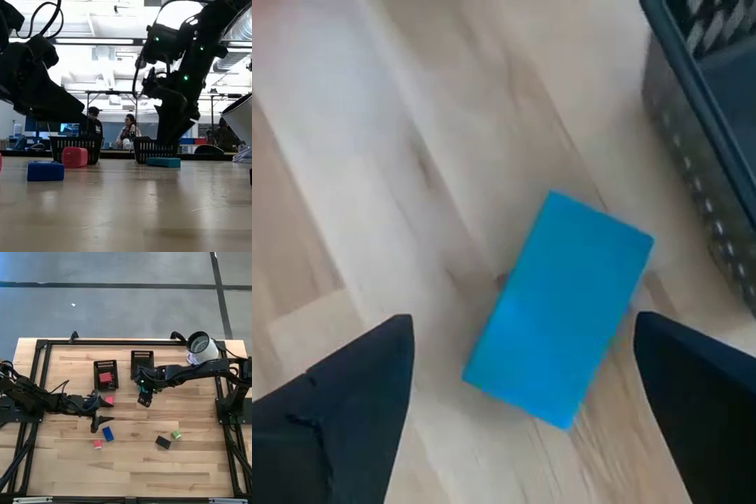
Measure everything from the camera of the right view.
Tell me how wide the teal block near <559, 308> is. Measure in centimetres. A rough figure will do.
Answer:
~4 centimetres
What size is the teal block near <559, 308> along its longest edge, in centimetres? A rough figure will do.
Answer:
~6 centimetres
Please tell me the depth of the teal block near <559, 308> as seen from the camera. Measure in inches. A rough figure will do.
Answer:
~5 inches
